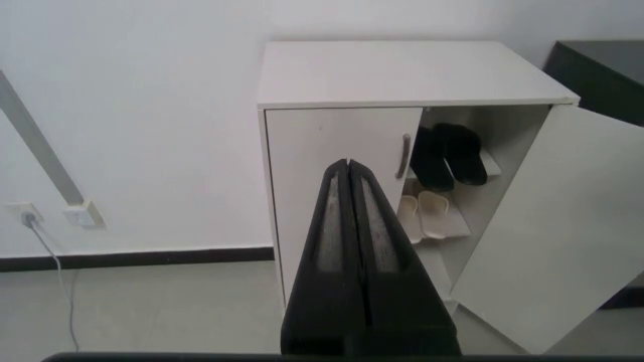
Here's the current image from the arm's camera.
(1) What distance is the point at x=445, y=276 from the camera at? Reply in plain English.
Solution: Close to 932 mm.
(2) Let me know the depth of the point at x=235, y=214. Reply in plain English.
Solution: It's about 951 mm away.
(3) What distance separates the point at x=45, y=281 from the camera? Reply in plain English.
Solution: Depth: 1018 mm.
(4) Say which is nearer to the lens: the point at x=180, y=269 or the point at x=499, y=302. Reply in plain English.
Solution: The closer one is the point at x=499, y=302.
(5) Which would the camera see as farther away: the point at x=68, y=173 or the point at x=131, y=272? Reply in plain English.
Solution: The point at x=131, y=272 is more distant.
